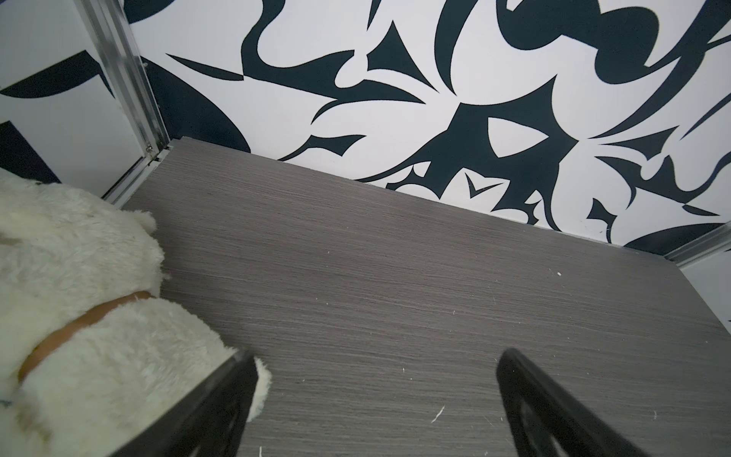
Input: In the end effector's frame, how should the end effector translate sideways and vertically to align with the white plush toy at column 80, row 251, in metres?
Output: left: 0.235 m and down: 0.026 m
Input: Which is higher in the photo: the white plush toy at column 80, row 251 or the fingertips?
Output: the white plush toy at column 80, row 251
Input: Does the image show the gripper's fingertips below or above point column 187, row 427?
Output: above
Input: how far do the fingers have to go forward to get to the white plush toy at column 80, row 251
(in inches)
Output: ~4.4 in
